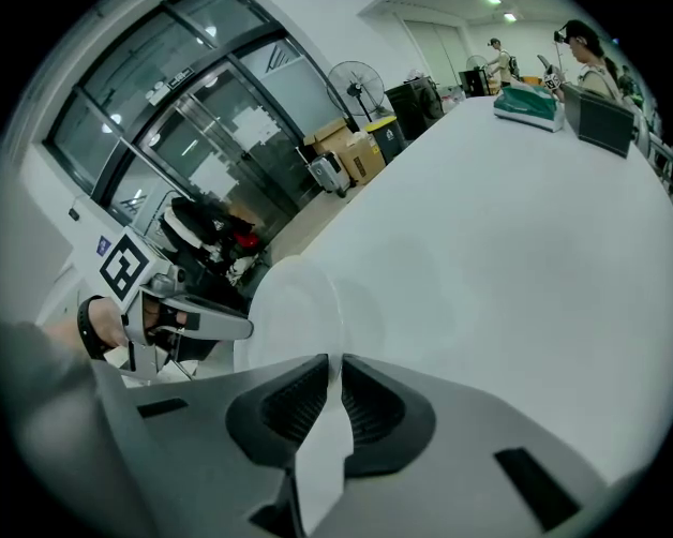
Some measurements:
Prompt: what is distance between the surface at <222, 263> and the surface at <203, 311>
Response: about 87.9 inches

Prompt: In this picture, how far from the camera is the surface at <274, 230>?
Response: about 97.9 inches

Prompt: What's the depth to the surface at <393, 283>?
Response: about 6.5 inches

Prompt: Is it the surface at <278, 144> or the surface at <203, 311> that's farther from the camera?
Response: the surface at <278, 144>

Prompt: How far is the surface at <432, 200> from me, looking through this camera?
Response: about 7.7 inches

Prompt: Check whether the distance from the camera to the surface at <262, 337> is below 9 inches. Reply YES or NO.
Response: YES

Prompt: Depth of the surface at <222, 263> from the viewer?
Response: about 74.3 inches

